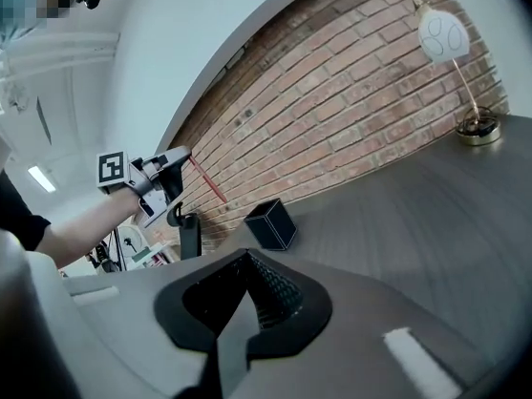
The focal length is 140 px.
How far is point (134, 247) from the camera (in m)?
2.67
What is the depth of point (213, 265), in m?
0.08
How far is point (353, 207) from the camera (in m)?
0.34
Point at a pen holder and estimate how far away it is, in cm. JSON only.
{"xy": [270, 224], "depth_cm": 34.8}
